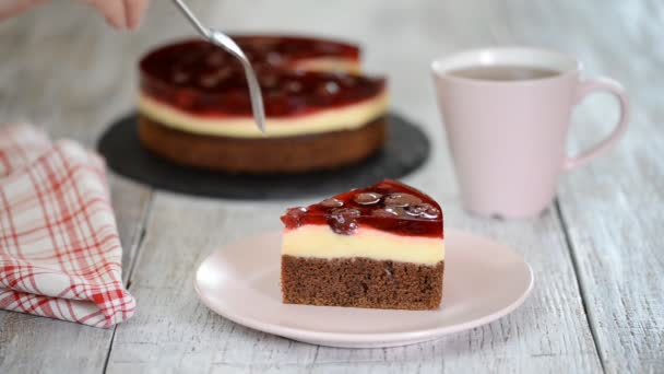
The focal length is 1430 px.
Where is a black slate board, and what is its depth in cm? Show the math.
Location: (268, 186)
Endpoints: (110, 166), (425, 160)
Span in pixels = √((425 - 110)² + (166 - 160)²) = 315 px
Real span ≈ 22.4 cm
Depth = focal length · real span / span in pixels = 1430 · 22.4 / 315 = 101.7 cm
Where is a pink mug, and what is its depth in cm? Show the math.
Location: (514, 126)
Endpoints: (497, 215), (528, 49)
Span in pixels = √((528 - 497)² + (215 - 49)²) = 169 px
Real span ≈ 11.0 cm
Depth = focal length · real span / span in pixels = 1430 · 11.0 / 169 = 93.1 cm
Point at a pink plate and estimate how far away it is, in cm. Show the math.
Location: (460, 308)
Endpoints: (201, 295), (529, 292)
Span in pixels = √((529 - 201)² + (295 - 292)²) = 328 px
Real span ≈ 18.4 cm
Depth = focal length · real span / span in pixels = 1430 · 18.4 / 328 = 80.2 cm
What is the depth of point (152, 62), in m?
1.080
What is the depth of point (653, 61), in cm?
126.2
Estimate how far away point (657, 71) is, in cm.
123.1
